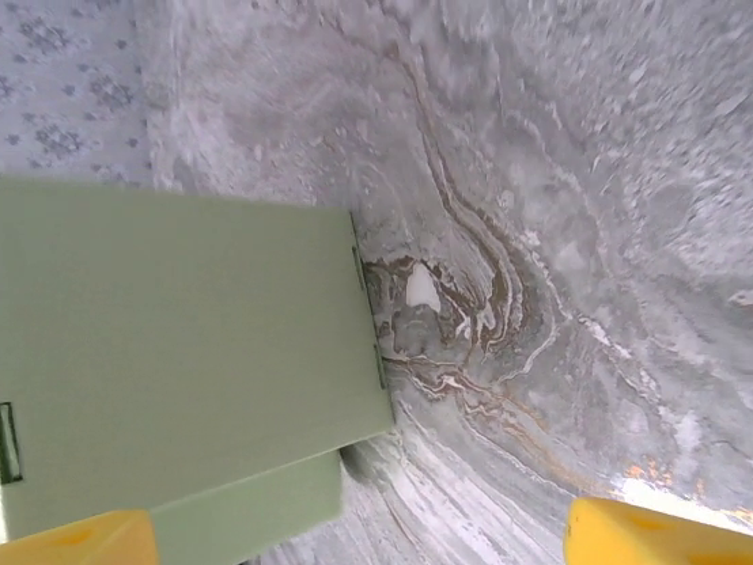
[request] Left or right of the gripper: the paper box at (176, 353)?
[reply] Left, judging by the image.
[request] What forward distance along the tool axis separates the fingertips from the paper box at (176, 353)? (Unit: inches)
[reply] Roughly 3.2 inches.
